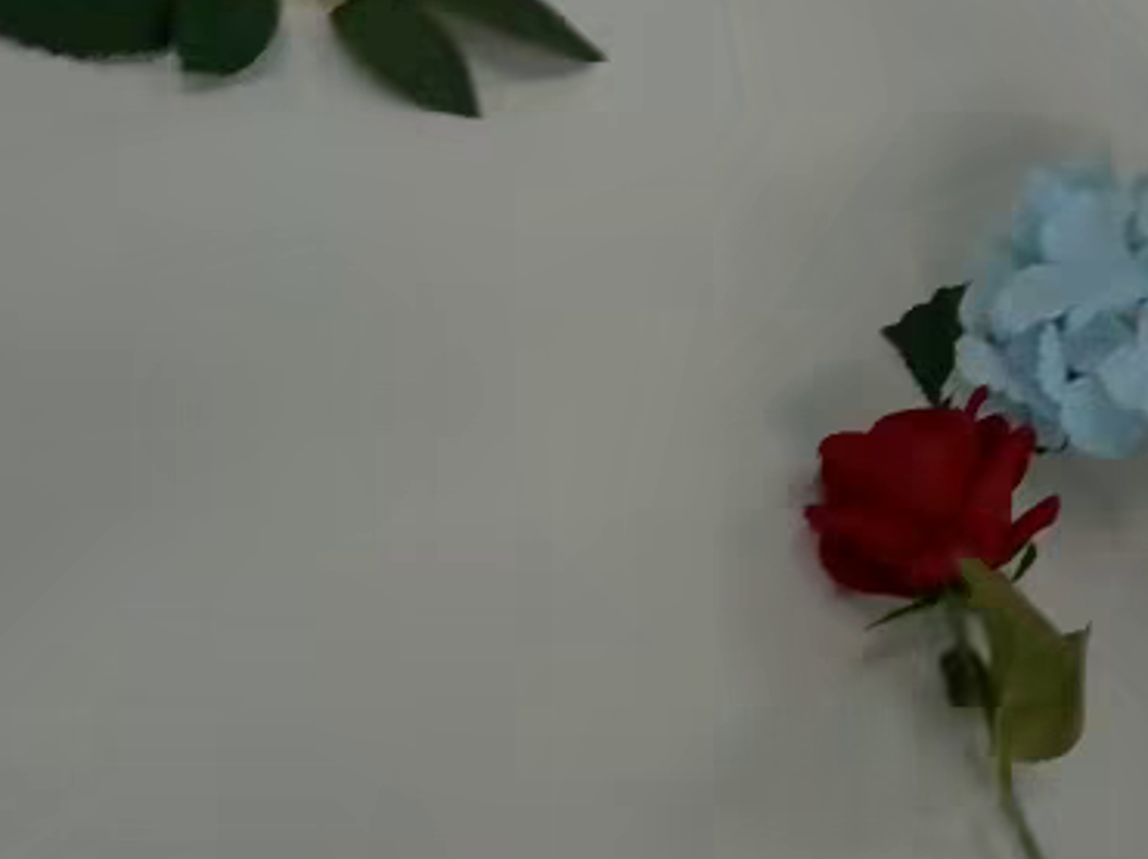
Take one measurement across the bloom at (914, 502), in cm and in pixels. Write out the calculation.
Actual size ≈ 7.7 cm
Opposite edges: (822, 535), (1029, 462)
Apparent size = √((1029 − 822)² + (535 − 462)²) = 219 px
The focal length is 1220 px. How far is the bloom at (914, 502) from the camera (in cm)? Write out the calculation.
Depth = focal length × actual size ÷ apparent size = 1220 × 7.7 ÷ 219 = 42.9 cm
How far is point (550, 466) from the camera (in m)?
0.40
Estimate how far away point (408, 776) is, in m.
0.34
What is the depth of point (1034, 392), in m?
0.47
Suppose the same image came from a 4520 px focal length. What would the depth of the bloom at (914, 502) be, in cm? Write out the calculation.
Depth = focal length × actual size ÷ apparent size = 4520 × 7.7 ÷ 219 = 158.9 cm
